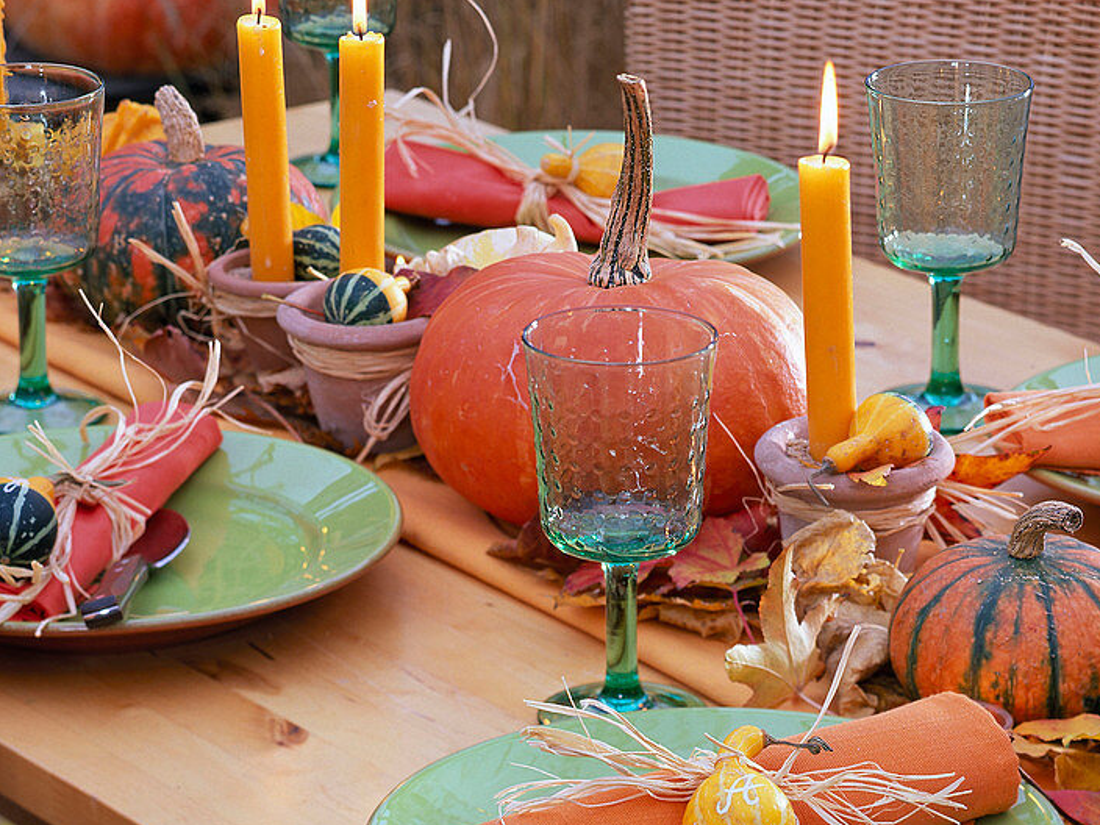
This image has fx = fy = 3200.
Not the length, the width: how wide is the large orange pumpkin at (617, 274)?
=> Side to side, the width of the large orange pumpkin at (617, 274) is about 19 cm.
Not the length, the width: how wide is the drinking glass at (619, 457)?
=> Side to side, the width of the drinking glass at (619, 457) is about 7 cm.
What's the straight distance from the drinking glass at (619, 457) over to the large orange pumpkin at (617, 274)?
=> The segment joining the drinking glass at (619, 457) and the large orange pumpkin at (617, 274) has a length of 22 cm.
